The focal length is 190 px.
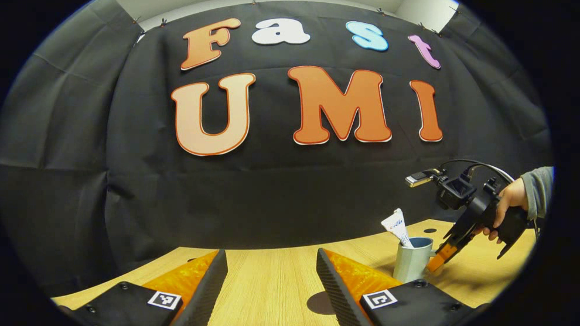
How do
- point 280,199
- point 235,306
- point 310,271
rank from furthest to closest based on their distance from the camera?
point 280,199 → point 310,271 → point 235,306

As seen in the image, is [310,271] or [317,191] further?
[317,191]

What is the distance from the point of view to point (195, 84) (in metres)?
0.614

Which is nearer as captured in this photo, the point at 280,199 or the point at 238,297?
the point at 238,297

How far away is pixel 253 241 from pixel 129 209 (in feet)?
1.601

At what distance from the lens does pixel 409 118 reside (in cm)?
67.4

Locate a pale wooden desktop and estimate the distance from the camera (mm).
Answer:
(270, 307), 271 mm

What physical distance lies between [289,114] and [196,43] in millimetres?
616

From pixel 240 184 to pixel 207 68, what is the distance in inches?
21.67

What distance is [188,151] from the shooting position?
1.964ft

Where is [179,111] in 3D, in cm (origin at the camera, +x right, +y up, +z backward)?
(-41.5, 23.2, -60.3)

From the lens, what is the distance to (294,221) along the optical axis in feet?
2.084

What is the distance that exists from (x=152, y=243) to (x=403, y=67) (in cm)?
142.7

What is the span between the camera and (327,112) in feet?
2.096

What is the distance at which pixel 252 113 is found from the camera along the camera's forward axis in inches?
24.53

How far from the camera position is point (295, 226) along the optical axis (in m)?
0.636

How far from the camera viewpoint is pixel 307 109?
2.079ft

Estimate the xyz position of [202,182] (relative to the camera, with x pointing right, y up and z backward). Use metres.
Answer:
(-0.309, -0.078, -0.607)
